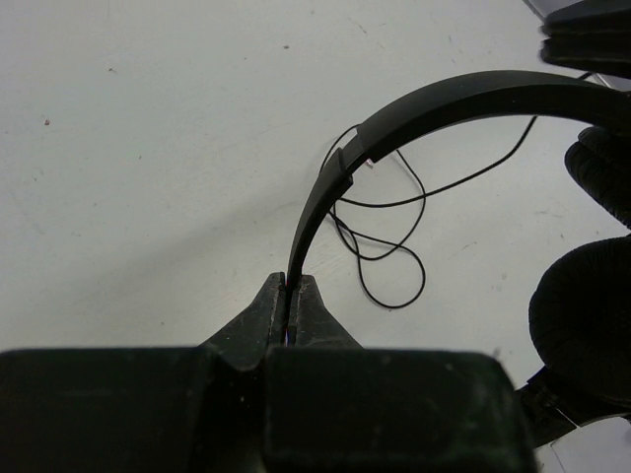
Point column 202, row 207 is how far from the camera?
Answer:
Approx. 399 mm.
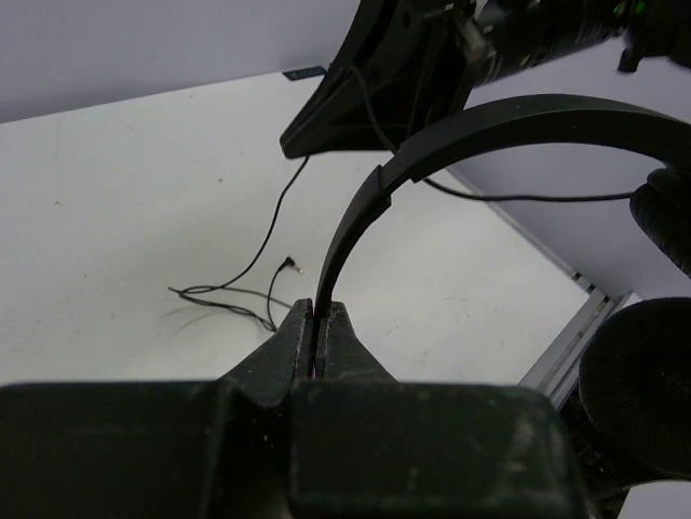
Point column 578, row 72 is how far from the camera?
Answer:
Approx. 642 mm.
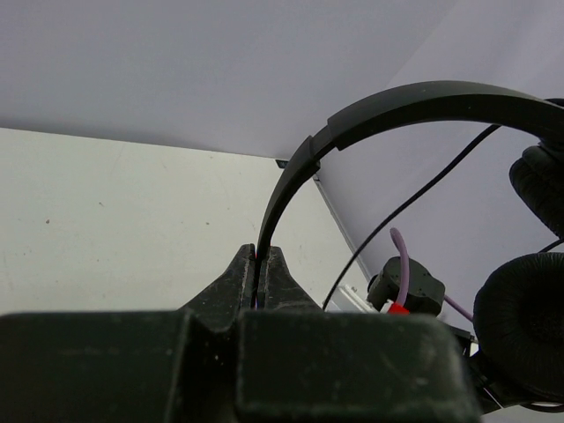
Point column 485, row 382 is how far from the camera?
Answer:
Approx. 172 mm.
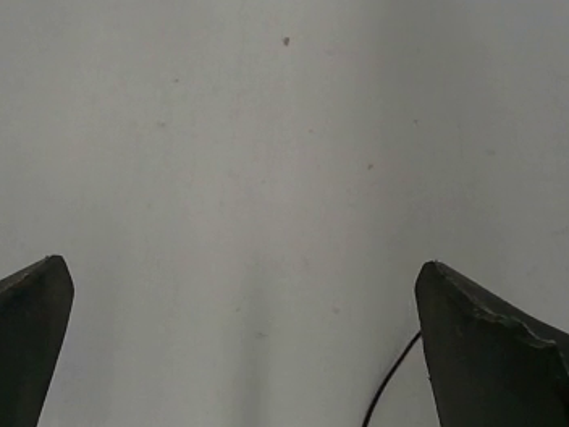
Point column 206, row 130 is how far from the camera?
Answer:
Approx. 392 mm.
